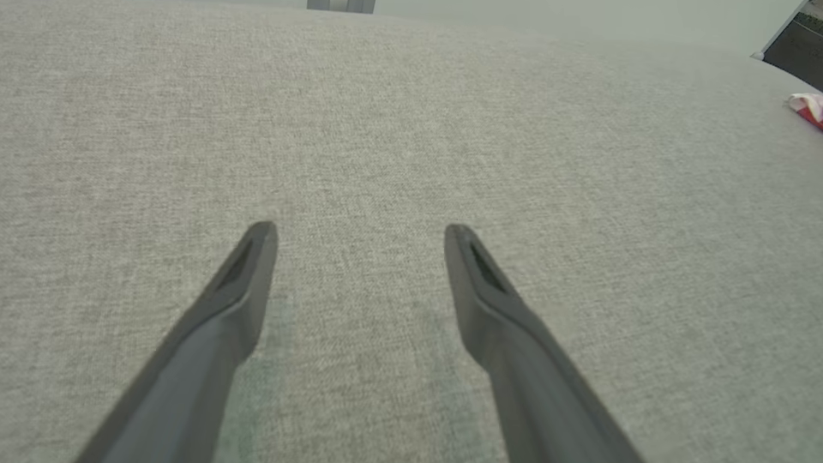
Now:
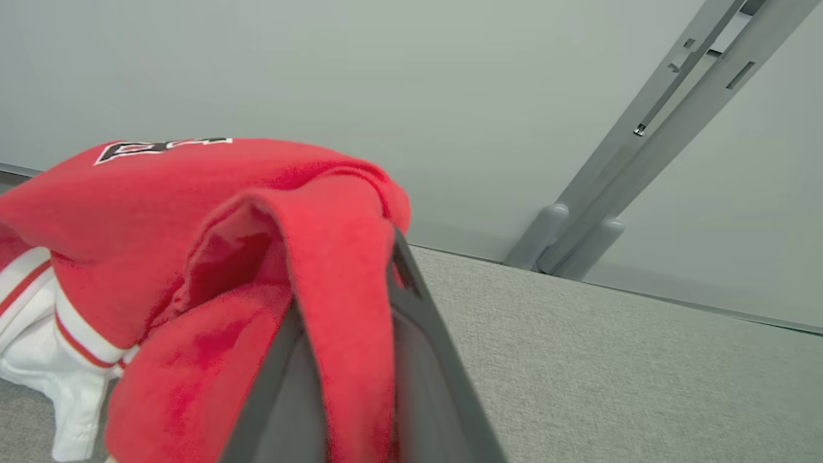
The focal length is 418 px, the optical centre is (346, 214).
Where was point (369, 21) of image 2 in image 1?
out of view
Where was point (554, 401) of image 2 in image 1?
[183, 26]
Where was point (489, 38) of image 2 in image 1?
out of view
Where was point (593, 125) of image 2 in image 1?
out of view
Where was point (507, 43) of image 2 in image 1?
out of view
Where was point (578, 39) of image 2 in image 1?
out of view
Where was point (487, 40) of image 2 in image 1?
out of view
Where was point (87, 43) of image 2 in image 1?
out of view
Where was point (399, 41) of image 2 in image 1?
out of view
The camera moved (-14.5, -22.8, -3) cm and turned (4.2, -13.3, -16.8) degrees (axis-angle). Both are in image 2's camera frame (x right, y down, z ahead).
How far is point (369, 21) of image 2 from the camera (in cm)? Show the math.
Match in image 1: out of view, so can't triangulate
Depth ≈ 45.0 cm
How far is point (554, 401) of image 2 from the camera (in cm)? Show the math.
Match in image 1: (183, 26)
Lens distortion: small
Without the rotation = (183, 26) rotated by (-4.2, 13.3, 16.8) degrees = (340, 47)
Parallax in y = 47 - 401 = -354 px
Pixels from centre = 47 - 214 = -167 px
Depth = (focal length × move down - pixels from centre × move ahead) / parallax = (418 × (-22.8) - (-167) × (-3)) / (-354) = (-9530.4 - 501) / (-354) = -10031.4 / (-354) = 28.3 cm
